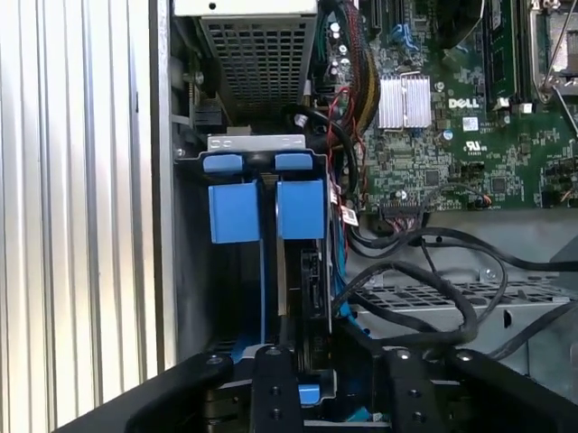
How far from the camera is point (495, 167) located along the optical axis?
304 mm

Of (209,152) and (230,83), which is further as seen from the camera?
(230,83)

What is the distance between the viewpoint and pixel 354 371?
12.8 centimetres

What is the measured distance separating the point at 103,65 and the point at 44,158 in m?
0.095

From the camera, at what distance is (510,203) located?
0.305 metres

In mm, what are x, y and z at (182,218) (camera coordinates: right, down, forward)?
(-48, -1, 164)

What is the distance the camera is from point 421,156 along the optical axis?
301 millimetres

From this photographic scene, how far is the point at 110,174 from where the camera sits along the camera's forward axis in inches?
12.05

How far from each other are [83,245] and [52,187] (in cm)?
5.7

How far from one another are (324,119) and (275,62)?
0.048 metres

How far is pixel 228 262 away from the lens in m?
0.283

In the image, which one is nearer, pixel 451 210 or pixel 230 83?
pixel 230 83

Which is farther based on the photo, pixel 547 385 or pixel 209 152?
pixel 547 385

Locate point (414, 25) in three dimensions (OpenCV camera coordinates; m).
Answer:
(0.107, -0.167, 0.302)

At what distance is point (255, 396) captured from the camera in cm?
8.6

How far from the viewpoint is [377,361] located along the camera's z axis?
0.110 meters

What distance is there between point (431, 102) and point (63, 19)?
327 millimetres
